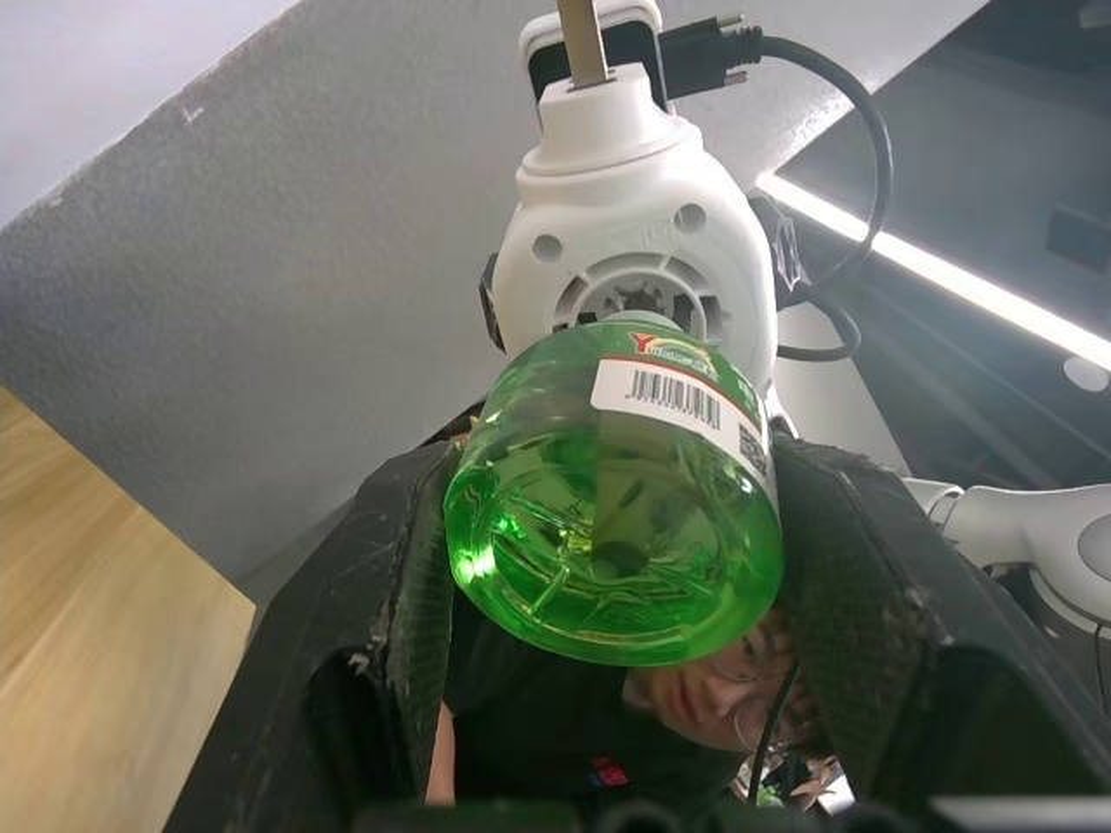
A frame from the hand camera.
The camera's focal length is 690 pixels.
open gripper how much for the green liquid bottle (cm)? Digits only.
4.1

